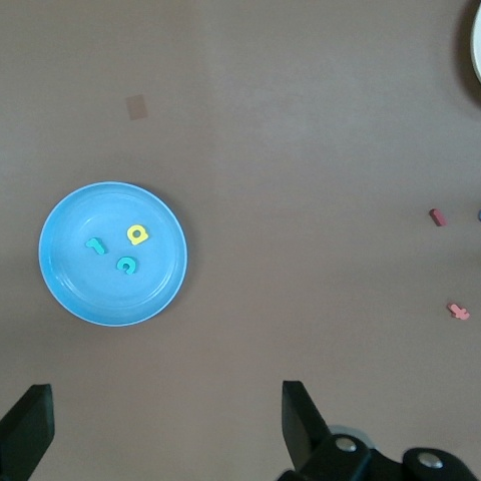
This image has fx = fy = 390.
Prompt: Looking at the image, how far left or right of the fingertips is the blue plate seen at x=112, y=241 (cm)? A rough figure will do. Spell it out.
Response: left: ten centimetres

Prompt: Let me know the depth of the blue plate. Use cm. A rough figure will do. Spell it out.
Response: fifty-three centimetres

